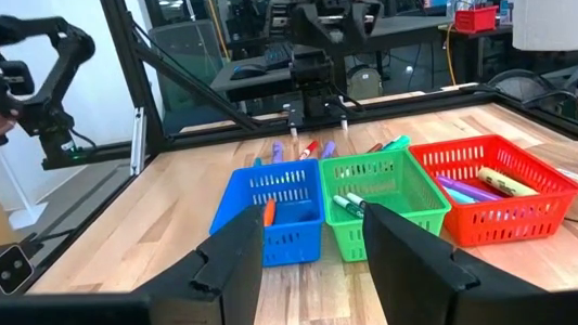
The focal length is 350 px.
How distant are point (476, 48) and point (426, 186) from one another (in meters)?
2.359

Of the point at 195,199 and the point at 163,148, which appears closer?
the point at 195,199

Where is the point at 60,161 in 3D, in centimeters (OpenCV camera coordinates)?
(-51.1, -0.1, 77.6)

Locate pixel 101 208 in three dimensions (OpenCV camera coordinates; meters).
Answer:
(-0.301, 0.074, 0.560)

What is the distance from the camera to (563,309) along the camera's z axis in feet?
0.130

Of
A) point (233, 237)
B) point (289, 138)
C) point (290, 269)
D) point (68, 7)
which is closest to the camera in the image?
point (233, 237)

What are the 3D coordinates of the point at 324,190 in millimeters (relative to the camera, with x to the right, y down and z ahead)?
(39, 30, 388)

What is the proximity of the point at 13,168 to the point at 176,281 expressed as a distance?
292.7cm

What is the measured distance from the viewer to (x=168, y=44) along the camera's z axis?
272.5cm

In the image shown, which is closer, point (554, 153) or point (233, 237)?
point (233, 237)

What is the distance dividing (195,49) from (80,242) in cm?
256.2

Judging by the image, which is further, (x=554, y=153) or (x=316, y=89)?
(x=316, y=89)

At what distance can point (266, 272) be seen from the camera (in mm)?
357

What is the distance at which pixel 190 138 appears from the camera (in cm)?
79.4

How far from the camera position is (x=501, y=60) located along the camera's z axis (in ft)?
8.326

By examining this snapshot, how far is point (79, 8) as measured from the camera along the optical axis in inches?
108.79

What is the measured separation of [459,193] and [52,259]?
1.613 ft

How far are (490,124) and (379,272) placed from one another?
62.0cm

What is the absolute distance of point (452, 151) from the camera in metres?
0.441

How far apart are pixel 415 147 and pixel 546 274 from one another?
0.631 ft

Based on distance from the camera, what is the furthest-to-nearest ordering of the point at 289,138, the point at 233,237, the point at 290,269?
the point at 289,138 → the point at 290,269 → the point at 233,237

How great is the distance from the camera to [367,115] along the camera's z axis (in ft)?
2.436

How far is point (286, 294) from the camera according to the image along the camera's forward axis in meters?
0.326
